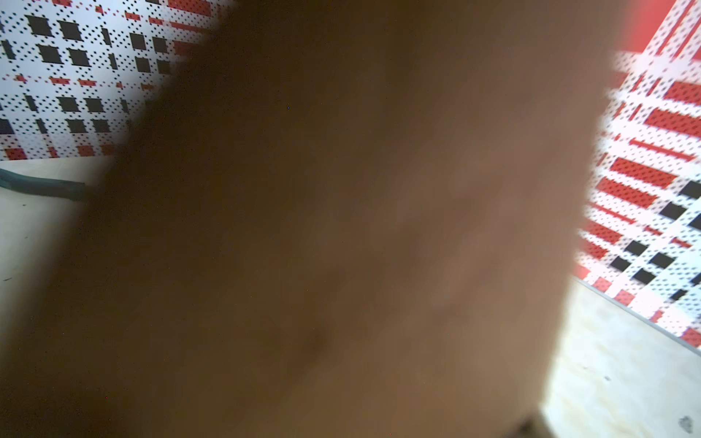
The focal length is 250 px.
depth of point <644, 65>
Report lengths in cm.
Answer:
about 34.3 cm
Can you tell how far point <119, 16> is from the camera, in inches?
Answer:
about 15.8 in
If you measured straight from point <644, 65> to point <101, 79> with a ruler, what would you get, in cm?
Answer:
about 84.5 cm
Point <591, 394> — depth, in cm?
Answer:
about 24.7 cm
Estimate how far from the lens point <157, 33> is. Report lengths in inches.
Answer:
about 17.2 in
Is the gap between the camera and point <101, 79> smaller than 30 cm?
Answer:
no
